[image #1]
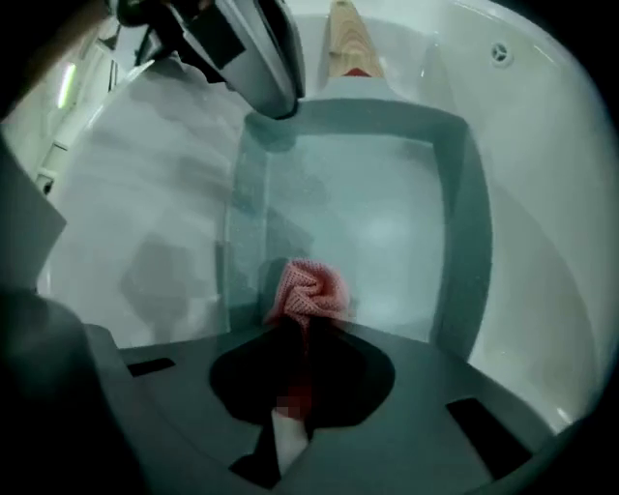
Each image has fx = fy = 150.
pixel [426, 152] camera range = 8.8 cm
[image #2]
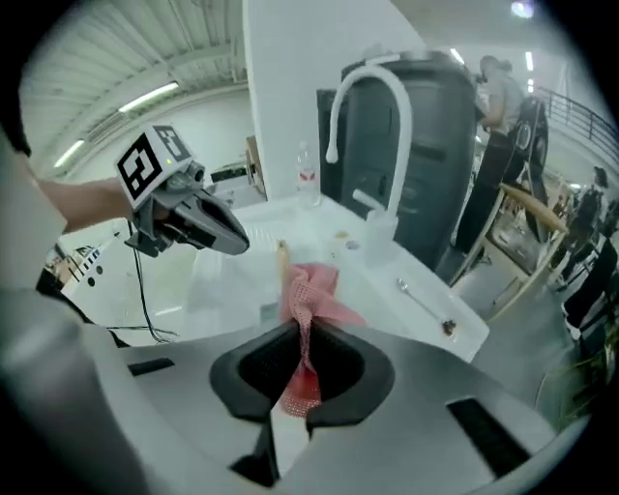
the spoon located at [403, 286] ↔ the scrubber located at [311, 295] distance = 22.1 cm
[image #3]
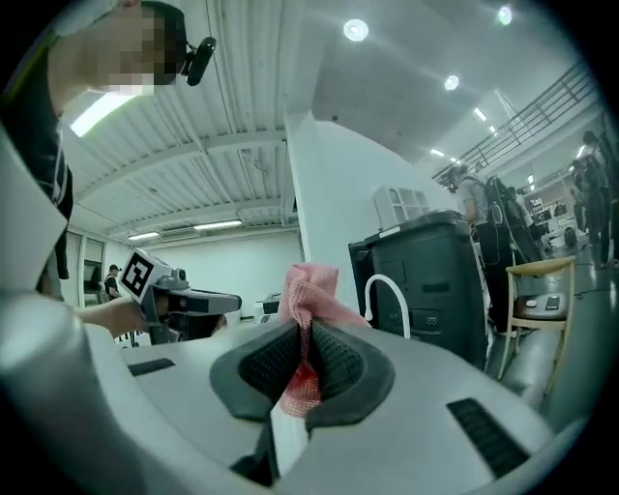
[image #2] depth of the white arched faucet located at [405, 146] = 15.2 cm
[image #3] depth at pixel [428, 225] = 53.2 cm
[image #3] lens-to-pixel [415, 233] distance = 59.8 cm
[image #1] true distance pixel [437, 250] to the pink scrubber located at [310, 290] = 10.1 cm
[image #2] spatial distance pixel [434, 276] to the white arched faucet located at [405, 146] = 23.4 cm
